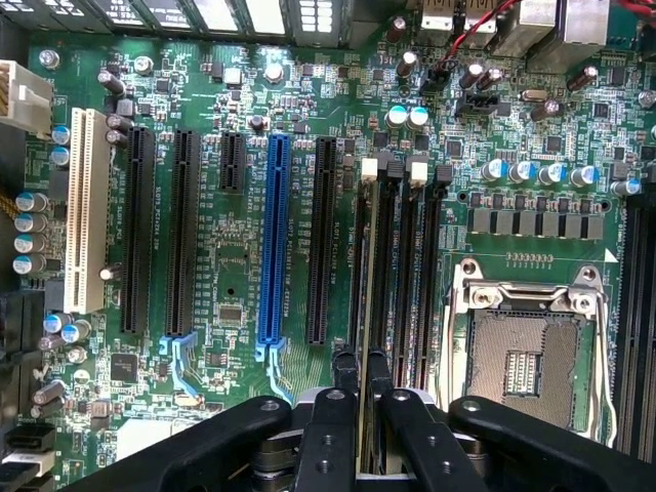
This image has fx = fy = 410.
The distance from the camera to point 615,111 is 182 mm.
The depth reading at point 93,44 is 177 mm.
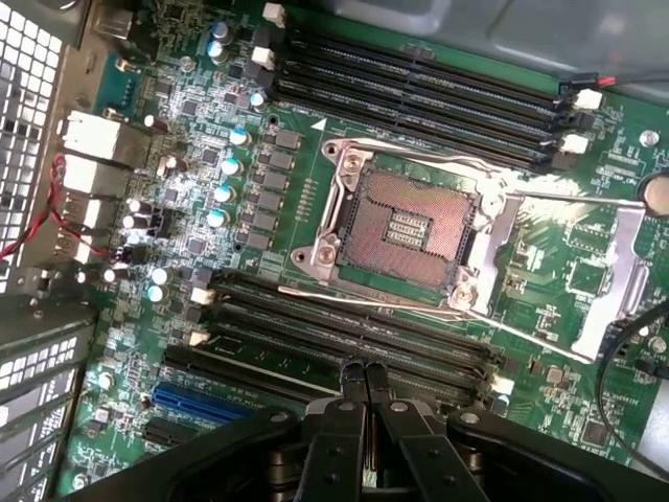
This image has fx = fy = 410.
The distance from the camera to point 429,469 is 77 mm.
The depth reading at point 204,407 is 205 mm.
